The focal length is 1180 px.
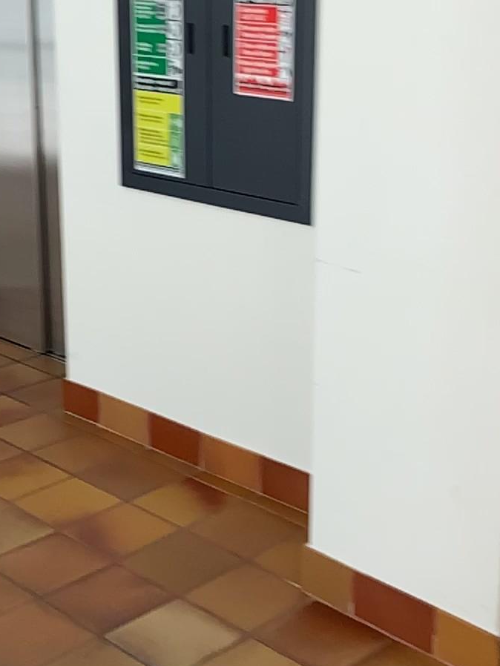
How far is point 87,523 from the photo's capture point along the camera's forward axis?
3.40 meters

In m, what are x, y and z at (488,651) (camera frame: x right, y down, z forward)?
(0.53, 0.71, 2.68)

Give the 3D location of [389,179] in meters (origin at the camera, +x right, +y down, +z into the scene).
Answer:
(0.31, -0.34, 2.61)

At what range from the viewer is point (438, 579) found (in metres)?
2.75

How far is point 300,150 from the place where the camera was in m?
3.21

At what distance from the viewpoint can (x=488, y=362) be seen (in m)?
2.50

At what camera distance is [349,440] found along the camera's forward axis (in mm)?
2885

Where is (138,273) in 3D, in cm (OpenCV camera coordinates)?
(-36, -19, 381)

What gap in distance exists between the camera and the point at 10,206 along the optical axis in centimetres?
477

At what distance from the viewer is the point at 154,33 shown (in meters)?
3.51

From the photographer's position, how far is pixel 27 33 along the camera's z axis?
447cm

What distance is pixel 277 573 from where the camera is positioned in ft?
10.3
